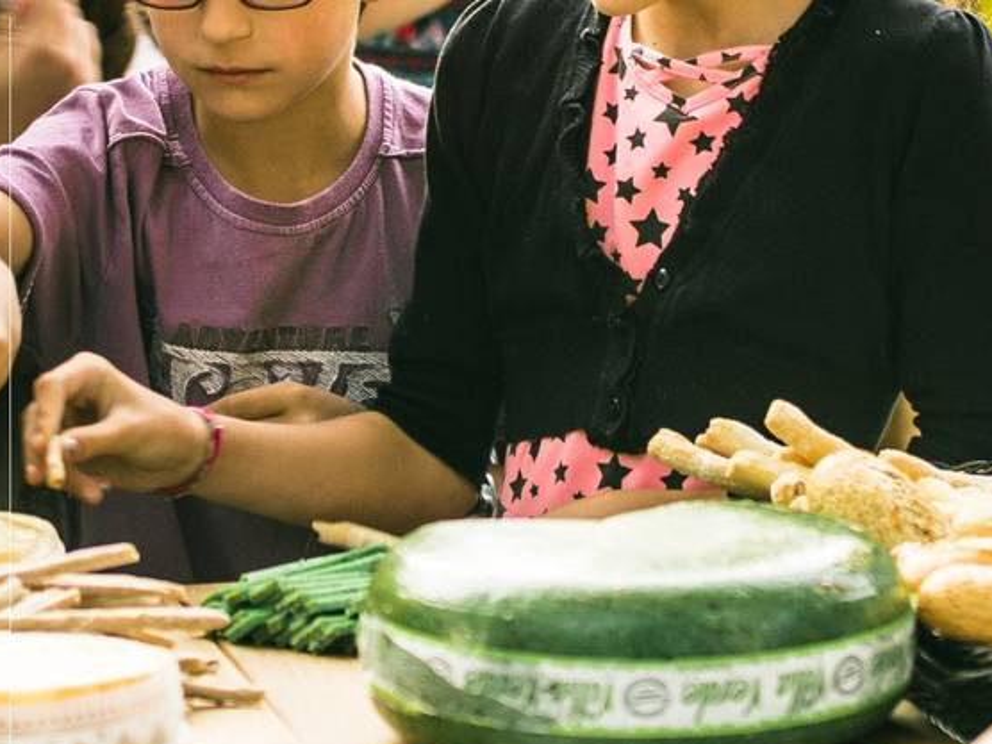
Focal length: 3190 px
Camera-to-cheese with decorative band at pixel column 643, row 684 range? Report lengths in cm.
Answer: 131
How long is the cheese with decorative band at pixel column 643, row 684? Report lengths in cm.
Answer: 22
